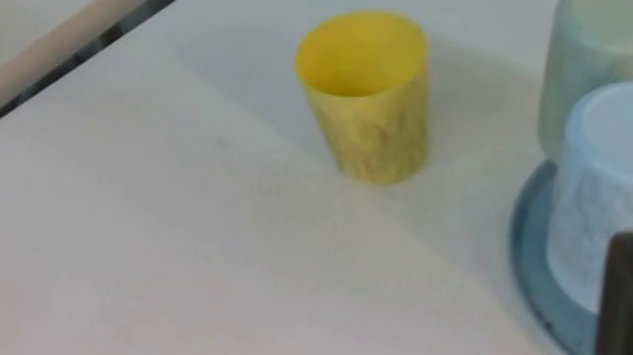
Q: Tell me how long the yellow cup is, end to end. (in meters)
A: approx. 0.099 m
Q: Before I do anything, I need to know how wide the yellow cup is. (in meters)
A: approx. 0.068 m
